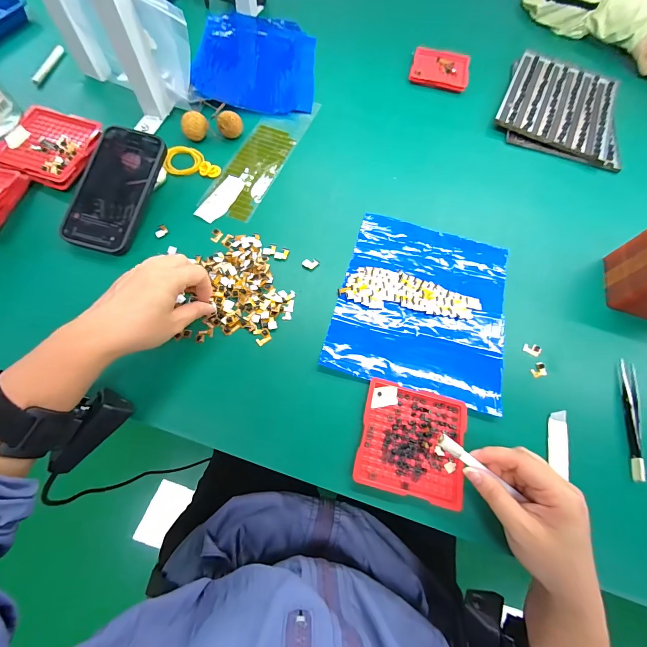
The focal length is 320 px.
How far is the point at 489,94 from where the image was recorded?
21.89 inches

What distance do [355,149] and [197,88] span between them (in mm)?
254

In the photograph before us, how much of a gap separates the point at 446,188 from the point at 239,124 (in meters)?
0.316

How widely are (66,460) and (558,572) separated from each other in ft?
1.297

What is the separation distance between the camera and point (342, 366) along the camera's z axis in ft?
1.118

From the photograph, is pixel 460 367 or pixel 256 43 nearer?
pixel 460 367

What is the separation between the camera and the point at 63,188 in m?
0.407

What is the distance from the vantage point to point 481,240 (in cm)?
43.5

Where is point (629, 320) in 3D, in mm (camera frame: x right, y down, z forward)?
(383, -4, 405)

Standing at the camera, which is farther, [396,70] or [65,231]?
[396,70]

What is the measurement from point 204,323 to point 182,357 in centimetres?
4.3

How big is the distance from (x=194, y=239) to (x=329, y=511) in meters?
0.357

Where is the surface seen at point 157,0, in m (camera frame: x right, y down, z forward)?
(-0.191, -0.373, 0.374)

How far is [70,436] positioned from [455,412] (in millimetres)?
347

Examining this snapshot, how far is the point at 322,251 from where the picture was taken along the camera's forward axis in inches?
16.16

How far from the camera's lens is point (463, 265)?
0.417 m

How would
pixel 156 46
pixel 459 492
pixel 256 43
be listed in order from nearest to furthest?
1. pixel 459 492
2. pixel 156 46
3. pixel 256 43

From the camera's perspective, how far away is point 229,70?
527 millimetres

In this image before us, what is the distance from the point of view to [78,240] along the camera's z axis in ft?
1.224

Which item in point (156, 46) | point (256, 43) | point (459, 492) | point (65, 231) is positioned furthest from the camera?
point (256, 43)

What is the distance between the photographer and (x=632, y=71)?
24.98 inches

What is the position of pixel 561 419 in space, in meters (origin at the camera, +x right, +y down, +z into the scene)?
(0.246, 0.099, 0.334)

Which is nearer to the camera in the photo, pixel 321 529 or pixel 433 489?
pixel 433 489
